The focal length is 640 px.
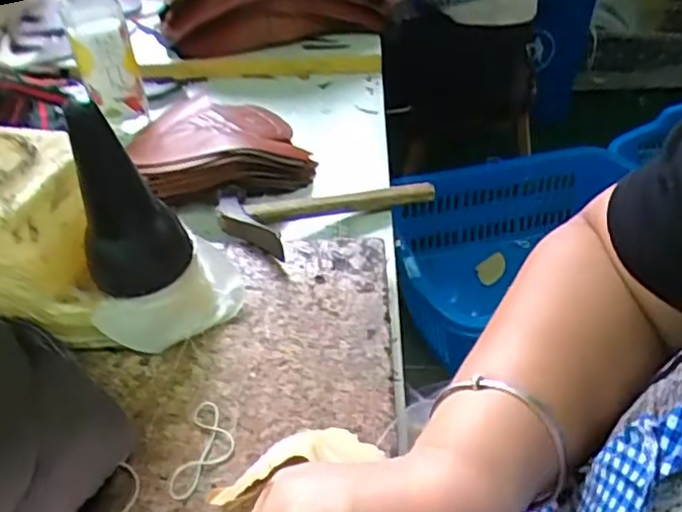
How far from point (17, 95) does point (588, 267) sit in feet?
2.27

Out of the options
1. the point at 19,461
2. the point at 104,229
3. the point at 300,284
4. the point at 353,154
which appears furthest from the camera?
the point at 353,154

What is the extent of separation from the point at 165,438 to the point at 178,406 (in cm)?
2.5

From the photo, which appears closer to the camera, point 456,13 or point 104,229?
point 104,229

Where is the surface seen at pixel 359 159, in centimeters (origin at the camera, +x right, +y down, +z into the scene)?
(2.7, -14.0, 93.0)

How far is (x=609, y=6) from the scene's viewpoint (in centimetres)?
159.2

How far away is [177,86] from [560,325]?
2.209 ft

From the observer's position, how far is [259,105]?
776mm

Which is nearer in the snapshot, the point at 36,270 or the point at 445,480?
the point at 445,480

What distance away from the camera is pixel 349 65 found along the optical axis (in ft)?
2.80

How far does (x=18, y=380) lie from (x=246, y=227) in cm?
21.5

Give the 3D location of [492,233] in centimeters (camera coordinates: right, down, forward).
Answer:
(31.5, -4.7, 133.2)

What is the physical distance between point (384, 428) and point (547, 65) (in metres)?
1.41

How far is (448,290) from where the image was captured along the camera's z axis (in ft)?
3.94

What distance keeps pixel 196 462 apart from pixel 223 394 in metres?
0.05

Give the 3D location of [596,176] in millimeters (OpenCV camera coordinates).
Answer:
(497, -155, 1245)

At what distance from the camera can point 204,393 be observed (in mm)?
437

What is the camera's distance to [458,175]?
1189mm

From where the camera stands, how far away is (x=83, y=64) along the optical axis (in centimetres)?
70.3

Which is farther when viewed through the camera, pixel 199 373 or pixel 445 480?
pixel 199 373

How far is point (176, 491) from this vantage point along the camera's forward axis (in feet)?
1.26

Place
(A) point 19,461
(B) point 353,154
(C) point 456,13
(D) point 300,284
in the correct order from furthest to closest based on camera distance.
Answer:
(C) point 456,13, (B) point 353,154, (D) point 300,284, (A) point 19,461

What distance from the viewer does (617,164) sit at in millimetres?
1252
